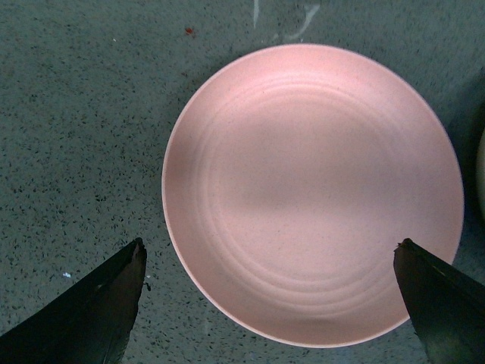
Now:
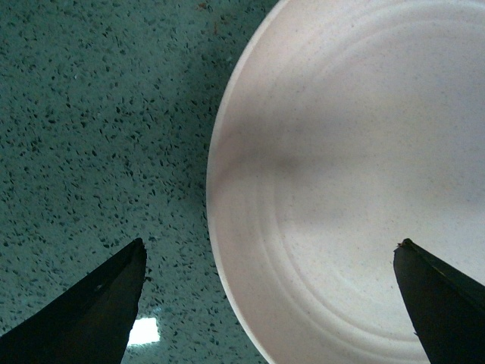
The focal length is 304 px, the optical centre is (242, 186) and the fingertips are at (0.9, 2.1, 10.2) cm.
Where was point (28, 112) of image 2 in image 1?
[71, 116]
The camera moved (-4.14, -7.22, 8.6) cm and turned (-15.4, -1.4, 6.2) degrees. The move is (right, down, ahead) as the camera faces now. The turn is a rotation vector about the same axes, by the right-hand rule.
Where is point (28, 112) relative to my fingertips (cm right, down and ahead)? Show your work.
In image 1: (71, 116)
Lens distortion: small
Corrected for the turn = (71, 116) rotated by (15.4, 1.4, -6.2) degrees = (53, 45)
Parallax in y = 45 - 112 = -67 px
Pixels from centre = 45 - 186 = -141 px
Depth = (focal length × move down - pixels from centre × move ahead) / parallax = (304 × (-7.22) - (-141) × 8.6) / (-67) = (-2194.88 - (-1212.6)) / (-67) = -982.28 / (-67) = 14.7 cm
Right of the camera = (x - centre x) × depth / focal length = (28 - 242) × 14.7 / 304 = -10.3 cm
Down from the camera = (y - centre y) × depth / focal length = (112 - 186) × 14.7 / 304 = -3.6 cm
From the fingertips = (right, down, depth) - fingertips = (-10.3, -3.6, 14.7) - (0.9, 2.1, 10.2) = (-11.2, -5.7, 4.5) cm
Is that point where the fingertips would close? no
